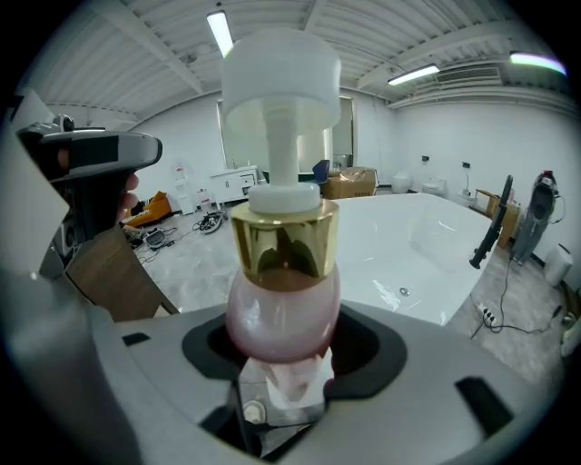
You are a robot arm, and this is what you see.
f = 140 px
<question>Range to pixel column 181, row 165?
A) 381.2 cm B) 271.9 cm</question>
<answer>B</answer>
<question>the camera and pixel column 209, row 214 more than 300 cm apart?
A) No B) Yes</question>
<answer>A</answer>
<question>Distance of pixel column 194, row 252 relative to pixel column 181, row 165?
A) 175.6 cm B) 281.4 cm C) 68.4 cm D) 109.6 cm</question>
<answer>B</answer>
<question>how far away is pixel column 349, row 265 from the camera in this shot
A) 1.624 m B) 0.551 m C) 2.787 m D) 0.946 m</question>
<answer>D</answer>
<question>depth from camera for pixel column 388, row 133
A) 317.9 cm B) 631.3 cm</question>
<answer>A</answer>
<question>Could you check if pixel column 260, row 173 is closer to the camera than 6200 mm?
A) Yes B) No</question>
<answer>A</answer>
